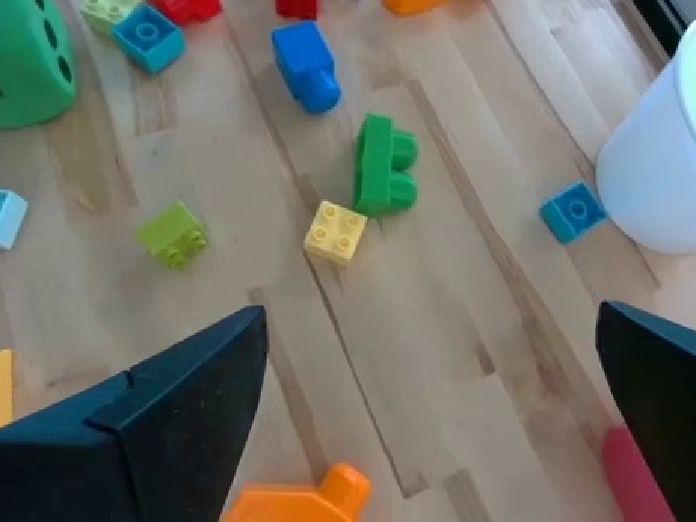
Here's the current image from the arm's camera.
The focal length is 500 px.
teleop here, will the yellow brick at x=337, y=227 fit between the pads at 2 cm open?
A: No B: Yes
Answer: A
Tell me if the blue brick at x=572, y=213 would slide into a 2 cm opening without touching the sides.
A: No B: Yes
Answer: A
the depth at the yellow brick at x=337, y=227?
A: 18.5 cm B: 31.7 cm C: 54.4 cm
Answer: B
